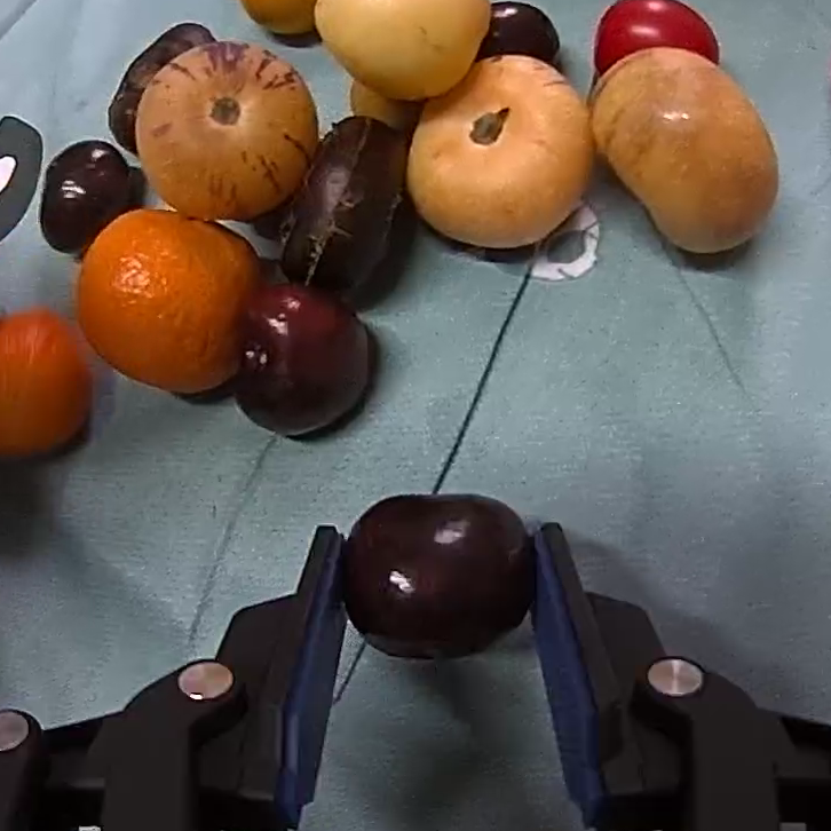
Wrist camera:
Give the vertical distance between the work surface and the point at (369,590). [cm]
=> 3.7
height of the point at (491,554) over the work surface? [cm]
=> 3.5
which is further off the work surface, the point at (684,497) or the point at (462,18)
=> point at (462,18)
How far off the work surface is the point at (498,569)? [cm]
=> 3.4
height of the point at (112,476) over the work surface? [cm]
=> 0.0
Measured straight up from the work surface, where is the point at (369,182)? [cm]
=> 2.6
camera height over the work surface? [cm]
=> 14.4
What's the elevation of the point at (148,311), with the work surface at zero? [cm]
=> 3.2
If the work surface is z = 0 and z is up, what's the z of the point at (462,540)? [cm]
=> 3.6
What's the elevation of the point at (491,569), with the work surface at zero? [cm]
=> 3.5
